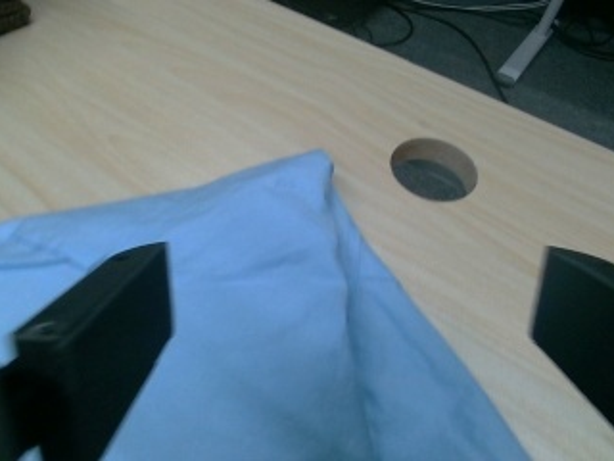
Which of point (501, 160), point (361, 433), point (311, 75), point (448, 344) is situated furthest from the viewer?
point (311, 75)

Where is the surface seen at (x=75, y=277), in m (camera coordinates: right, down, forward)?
(-0.104, 0.021, 0.188)

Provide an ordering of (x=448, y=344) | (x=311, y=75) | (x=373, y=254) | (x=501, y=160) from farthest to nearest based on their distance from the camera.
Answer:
(x=311, y=75) → (x=501, y=160) → (x=373, y=254) → (x=448, y=344)

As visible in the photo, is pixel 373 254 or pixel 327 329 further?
pixel 373 254

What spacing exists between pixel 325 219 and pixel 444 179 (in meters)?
0.08

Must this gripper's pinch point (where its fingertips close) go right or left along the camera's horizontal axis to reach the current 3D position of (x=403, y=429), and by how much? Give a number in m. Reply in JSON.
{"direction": "right", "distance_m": 0.027}

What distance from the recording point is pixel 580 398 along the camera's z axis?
6.52 inches

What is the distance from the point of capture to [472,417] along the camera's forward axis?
160 millimetres

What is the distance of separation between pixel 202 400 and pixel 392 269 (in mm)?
100

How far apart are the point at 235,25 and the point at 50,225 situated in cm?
20.2

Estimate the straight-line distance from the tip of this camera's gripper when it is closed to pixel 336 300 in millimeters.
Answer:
79

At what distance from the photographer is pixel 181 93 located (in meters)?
0.27

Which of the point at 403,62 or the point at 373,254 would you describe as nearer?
the point at 373,254

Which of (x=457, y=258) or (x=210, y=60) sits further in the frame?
(x=210, y=60)

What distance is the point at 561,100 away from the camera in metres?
1.40

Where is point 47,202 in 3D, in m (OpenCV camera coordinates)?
(-0.132, -0.014, 0.212)

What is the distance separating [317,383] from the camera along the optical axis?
16.6 cm

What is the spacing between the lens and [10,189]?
0.707ft

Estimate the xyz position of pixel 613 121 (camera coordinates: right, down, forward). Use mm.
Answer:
(1001, -355, 1344)

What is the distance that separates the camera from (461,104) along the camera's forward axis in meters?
0.27

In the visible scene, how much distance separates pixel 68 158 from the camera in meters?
0.23

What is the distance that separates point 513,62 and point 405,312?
1.59 metres

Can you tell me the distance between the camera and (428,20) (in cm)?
166.6

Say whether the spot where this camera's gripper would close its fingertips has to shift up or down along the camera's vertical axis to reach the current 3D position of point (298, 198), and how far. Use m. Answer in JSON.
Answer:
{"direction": "up", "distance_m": 0.023}

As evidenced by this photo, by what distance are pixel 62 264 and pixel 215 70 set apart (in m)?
0.16

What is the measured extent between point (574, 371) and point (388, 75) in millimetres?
247

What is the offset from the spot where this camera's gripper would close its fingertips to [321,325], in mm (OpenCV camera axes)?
(-4, 34, 67)
